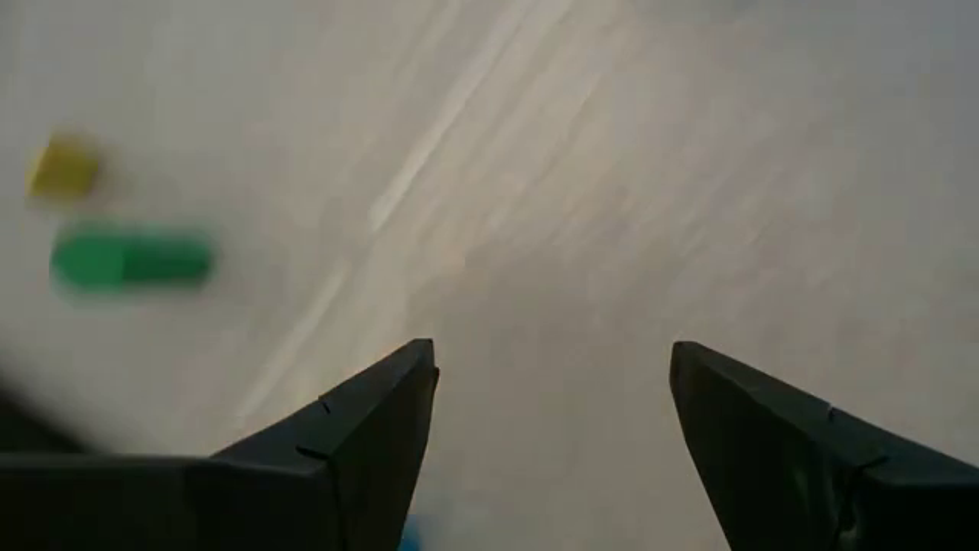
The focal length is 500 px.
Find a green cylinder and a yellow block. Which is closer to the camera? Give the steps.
Green cylinder: pixel (130, 256), depth ~ 20.3 cm
Yellow block: pixel (65, 166), depth ~ 23.9 cm
Compare the depths: 20.3 < 23.9
Closer: green cylinder
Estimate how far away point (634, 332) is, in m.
0.25
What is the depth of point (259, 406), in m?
0.25
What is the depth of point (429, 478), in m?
0.26
